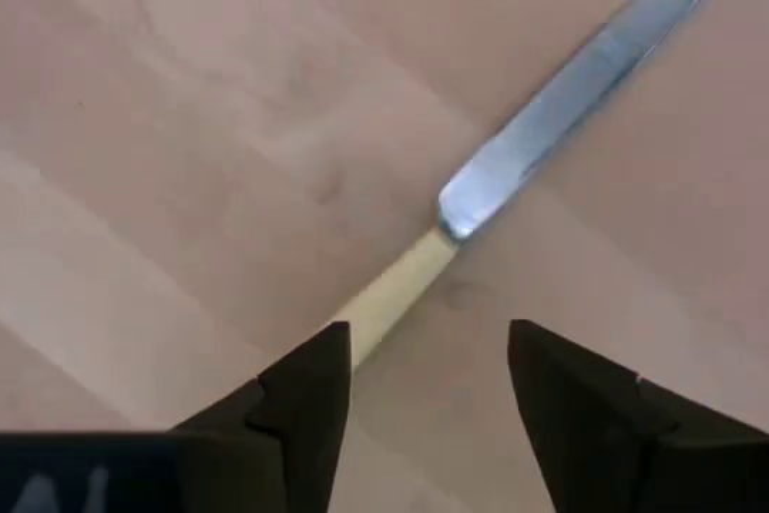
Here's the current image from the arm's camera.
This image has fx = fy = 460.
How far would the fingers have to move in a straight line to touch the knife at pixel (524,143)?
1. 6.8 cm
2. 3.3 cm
1.

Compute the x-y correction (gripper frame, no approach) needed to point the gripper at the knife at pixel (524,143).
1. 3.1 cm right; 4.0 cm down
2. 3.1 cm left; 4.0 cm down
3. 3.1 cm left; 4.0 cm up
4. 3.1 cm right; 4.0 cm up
4.

